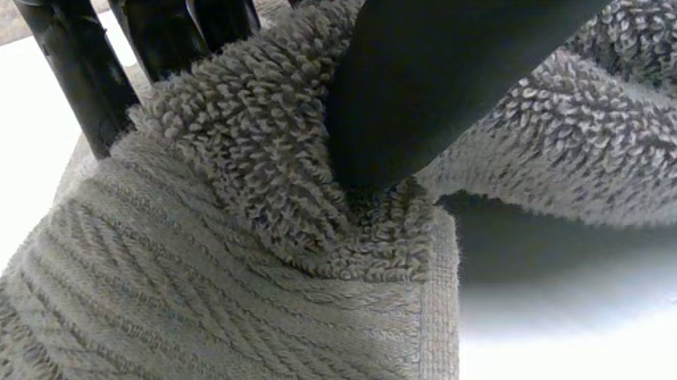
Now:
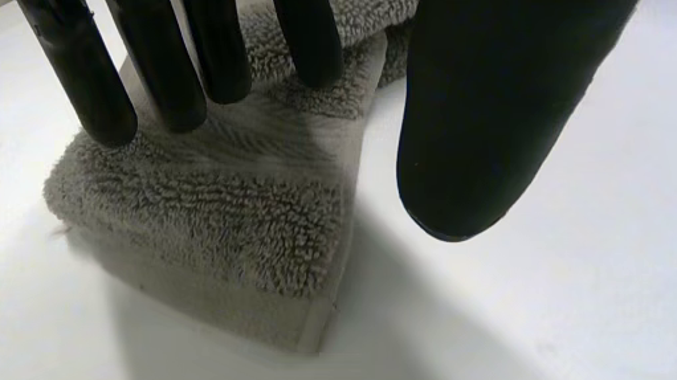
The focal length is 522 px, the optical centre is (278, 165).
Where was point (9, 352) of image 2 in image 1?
out of view
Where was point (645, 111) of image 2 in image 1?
out of view
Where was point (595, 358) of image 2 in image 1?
out of view
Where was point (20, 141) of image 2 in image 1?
out of view
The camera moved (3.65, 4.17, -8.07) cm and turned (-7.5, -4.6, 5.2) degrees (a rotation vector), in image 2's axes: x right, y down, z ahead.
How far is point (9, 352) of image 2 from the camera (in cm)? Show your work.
Match in image 1: out of view, so can't triangulate
Estimated depth ≈ 18.3 cm
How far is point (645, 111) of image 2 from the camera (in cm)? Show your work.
Match in image 1: out of view, so can't triangulate
Estimated depth ≈ 19.6 cm
